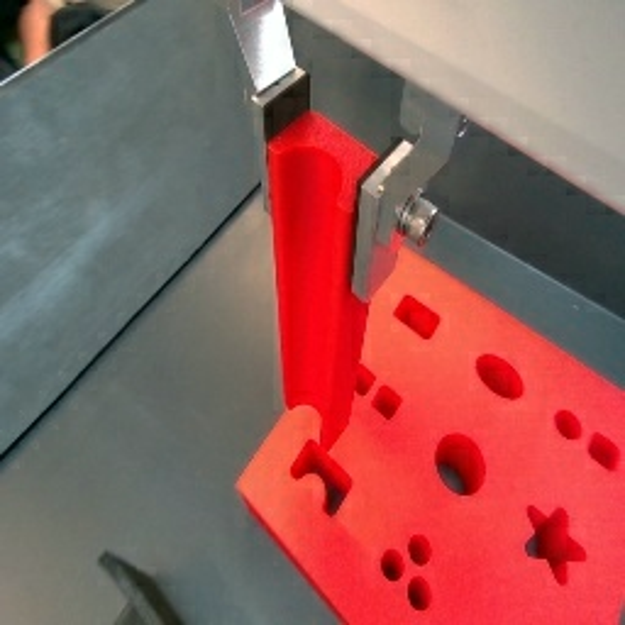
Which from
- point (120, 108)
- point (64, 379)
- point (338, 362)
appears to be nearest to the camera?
point (338, 362)

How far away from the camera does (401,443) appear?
0.940 ft

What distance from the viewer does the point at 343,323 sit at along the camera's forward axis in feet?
0.51

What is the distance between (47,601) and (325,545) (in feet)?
0.74

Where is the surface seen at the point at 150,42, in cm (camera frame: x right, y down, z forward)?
(-18.2, -23.7, 44.3)

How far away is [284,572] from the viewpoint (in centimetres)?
29.6

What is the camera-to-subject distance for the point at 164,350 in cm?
39.7

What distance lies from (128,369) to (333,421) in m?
0.26

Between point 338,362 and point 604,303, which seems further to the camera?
point 604,303

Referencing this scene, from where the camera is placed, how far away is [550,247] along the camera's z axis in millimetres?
395

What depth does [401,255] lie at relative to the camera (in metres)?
0.37

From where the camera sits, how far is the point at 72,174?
1.287 feet

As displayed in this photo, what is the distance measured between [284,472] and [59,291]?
272 millimetres

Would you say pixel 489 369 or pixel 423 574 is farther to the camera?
pixel 489 369

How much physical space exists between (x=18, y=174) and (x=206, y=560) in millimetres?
330

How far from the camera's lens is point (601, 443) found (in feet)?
0.93

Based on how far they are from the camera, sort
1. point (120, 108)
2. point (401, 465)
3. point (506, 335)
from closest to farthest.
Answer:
point (401, 465)
point (506, 335)
point (120, 108)

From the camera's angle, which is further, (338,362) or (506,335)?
(506,335)

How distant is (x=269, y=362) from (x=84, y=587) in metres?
0.21

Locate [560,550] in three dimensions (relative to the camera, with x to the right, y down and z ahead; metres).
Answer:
(0.176, 0.124, 0.261)

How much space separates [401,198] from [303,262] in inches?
2.13

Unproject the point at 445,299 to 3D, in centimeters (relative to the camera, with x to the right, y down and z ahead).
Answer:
(12.6, -0.9, 34.2)

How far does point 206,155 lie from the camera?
465 mm
